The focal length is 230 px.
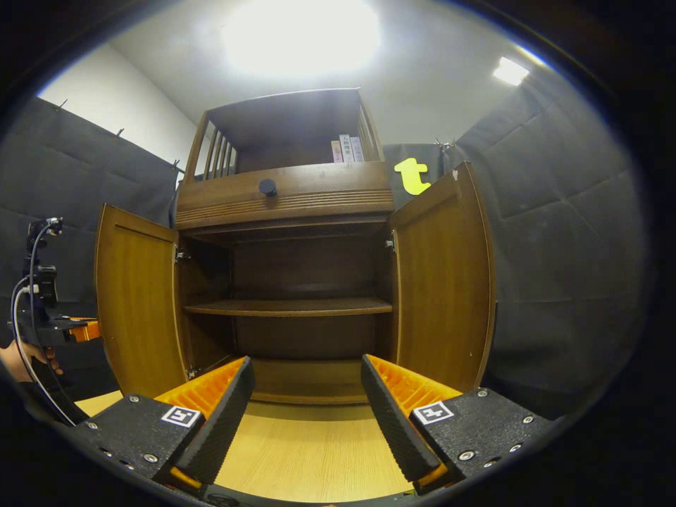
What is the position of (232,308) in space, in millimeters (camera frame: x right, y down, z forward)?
(-266, 159, 516)

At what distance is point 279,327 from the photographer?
82.3cm

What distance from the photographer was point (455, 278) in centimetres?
28.4

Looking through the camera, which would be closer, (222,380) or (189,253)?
(222,380)

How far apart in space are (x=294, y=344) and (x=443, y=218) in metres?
0.766

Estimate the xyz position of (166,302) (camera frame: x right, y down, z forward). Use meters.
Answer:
(-0.373, 0.123, 0.382)

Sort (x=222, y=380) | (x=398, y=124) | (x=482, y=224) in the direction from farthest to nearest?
1. (x=398, y=124)
2. (x=482, y=224)
3. (x=222, y=380)

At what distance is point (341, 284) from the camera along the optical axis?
2.789 feet

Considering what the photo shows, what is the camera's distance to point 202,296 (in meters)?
0.565

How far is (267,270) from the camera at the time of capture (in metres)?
0.836

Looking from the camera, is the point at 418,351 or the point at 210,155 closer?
the point at 418,351

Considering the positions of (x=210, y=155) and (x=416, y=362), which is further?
(x=210, y=155)

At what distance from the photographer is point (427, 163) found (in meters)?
1.258

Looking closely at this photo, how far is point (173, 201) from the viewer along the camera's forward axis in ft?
3.635

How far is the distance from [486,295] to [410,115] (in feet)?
5.351

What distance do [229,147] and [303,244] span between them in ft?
1.961

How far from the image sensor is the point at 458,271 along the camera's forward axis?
28.0 cm

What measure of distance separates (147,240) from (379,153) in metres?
0.610

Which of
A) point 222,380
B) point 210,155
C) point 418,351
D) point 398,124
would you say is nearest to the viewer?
point 222,380

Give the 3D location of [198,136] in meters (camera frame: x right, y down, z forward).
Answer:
(-0.432, -0.443, 0.539)

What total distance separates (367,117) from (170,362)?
94.6cm

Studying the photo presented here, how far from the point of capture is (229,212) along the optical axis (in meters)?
0.476

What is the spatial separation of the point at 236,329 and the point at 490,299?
87.9cm
